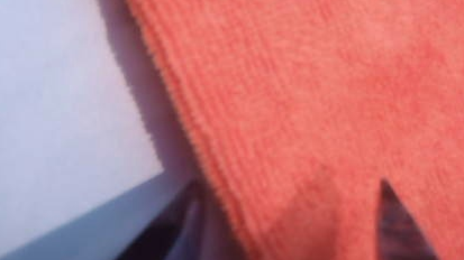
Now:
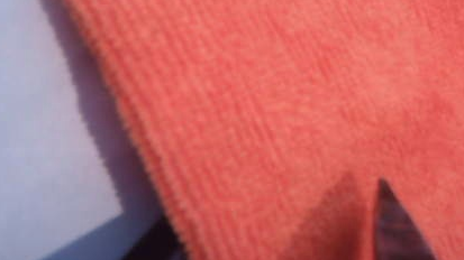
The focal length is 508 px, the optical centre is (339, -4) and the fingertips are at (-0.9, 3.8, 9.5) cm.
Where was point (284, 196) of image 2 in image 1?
[287, 120]
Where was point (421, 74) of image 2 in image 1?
[415, 24]
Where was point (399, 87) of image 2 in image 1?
[394, 35]
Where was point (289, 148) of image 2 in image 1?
[291, 80]
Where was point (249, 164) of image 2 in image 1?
[256, 90]
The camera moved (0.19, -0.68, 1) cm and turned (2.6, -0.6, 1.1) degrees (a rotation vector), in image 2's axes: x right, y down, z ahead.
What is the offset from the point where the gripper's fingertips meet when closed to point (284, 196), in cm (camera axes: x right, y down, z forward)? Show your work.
Match in image 1: (287, 120)
Lens distortion: small
Corrected for the turn = (287, 120) rotated by (-2.6, 0.6, -1.1) degrees = (294, 146)
Disparity in y = 146 - 196 = -50 px
Pixels from centre = 146 - (-4) = 150 px
Depth = (focal length * move down - pixels from centre * move ahead) / disparity = (508 * (-0.68) - 150 * 1) / (-50) = (-345.44 - 150) / (-50) = -495.44 / (-50) = 9.9 cm
Right of the camera = (x - centre x) * depth / focal length = (284 - 339) * 9.9 / 508 = -1.1 cm
Down from the camera = (y - centre y) * depth / focal length = (196 - (-4)) * 9.9 / 508 = 3.9 cm
From the fingertips = (right, down, depth) - fingertips = (-1.1, 3.9, 9.9) - (-0.9, 3.8, 9.5) = (-0.2, 0.1, 0.4) cm
Is that point where the fingertips would close? yes
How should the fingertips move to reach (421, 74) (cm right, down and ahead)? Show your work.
Match in image 1: (415, 24)
Lens distortion: small
Corrected for the turn = (415, 24) rotated by (-2.6, 0.6, -1.1) degrees = (421, 46)
Disparity in y = 46 - 74 = -28 px
Pixels from centre = 46 - (-4) = 50 px
Depth = (focal length * move down - pixels from centre * move ahead) / disparity = (508 * (-0.68) - 50 * 1) / (-28) = (-345.44 - 50) / (-28) = -395.44 / (-28) = 14.1 cm
Right of the camera = (x - centre x) * depth / focal length = (421 - 339) * 14.1 / 508 = 2.3 cm
Down from the camera = (y - centre y) * depth / focal length = (74 - (-4)) * 14.1 / 508 = 2.2 cm
From the fingertips = (right, down, depth) - fingertips = (2.3, 2.2, 14.1) - (-0.9, 3.8, 9.5) = (3.2, -1.6, 4.6) cm
Is that point where the fingertips would close? no
